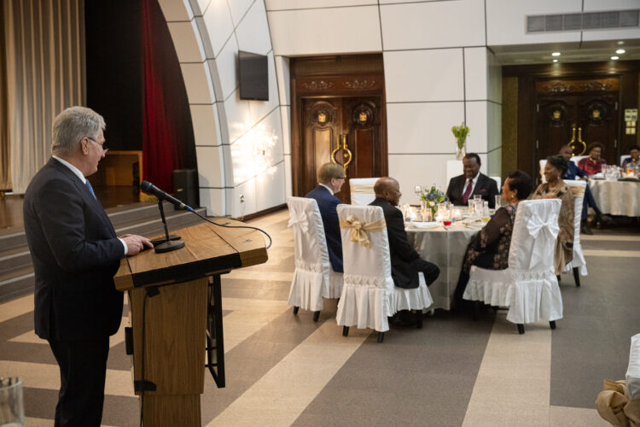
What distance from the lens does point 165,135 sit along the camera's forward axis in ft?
35.2

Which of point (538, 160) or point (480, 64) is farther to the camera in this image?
point (538, 160)

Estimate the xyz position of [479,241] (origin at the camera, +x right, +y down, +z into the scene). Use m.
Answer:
(1.23, 0.21, 5.34)

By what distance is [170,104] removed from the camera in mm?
11039

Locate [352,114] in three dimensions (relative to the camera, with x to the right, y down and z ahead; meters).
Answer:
(0.61, -1.83, 12.78)

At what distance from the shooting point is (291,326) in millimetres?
5422

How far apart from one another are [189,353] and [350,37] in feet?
32.0

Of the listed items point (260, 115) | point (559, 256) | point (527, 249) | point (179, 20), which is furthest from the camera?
point (260, 115)

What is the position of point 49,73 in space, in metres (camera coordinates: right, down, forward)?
(-4.60, -2.38, 11.81)

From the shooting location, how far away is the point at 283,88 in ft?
40.8

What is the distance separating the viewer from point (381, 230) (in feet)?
15.9

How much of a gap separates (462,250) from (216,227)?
3021 millimetres

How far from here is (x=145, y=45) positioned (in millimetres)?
10477

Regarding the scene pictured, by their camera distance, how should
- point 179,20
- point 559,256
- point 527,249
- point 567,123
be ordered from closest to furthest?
1. point 527,249
2. point 559,256
3. point 179,20
4. point 567,123

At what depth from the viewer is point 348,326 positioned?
5.10m

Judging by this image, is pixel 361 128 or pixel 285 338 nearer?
pixel 285 338

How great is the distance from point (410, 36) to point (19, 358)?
27.1 ft

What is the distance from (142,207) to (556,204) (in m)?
6.35

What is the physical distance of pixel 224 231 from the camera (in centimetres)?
280

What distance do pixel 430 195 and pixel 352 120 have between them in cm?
700

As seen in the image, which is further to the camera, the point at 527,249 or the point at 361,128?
the point at 361,128

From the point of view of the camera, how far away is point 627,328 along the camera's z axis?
17.0 feet

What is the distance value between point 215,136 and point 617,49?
23.0 ft
